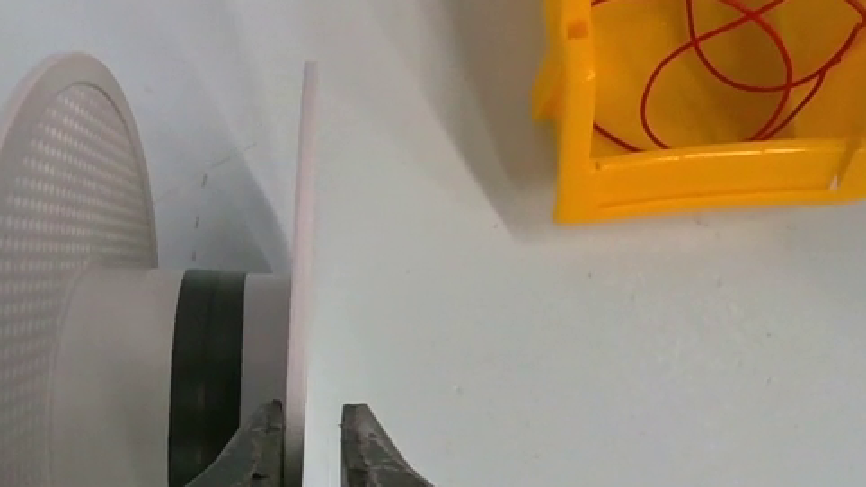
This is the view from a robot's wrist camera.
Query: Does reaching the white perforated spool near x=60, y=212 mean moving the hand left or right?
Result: left
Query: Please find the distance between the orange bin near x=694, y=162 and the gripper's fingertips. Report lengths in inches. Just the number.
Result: 8.1
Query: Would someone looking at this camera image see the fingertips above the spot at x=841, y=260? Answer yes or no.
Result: No.
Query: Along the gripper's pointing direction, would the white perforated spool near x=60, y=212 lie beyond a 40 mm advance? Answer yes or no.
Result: Yes.
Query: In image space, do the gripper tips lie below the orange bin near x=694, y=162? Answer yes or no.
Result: Yes.
